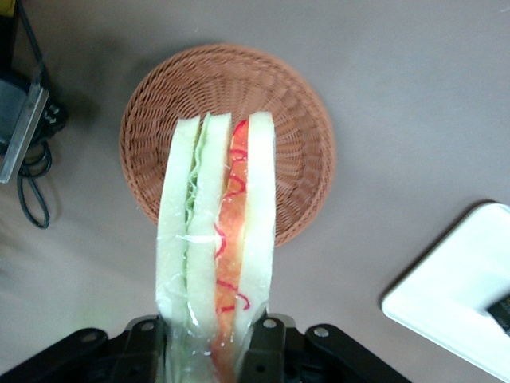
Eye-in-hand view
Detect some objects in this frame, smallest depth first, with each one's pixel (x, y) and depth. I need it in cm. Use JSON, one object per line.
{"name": "grey metal device", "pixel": [32, 109], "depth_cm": 38.6}
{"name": "brown wicker basket", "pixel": [241, 81], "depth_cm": 41.4}
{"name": "black coiled cable", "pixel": [34, 169], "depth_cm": 49.2}
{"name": "white tray", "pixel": [445, 299], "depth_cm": 54.3}

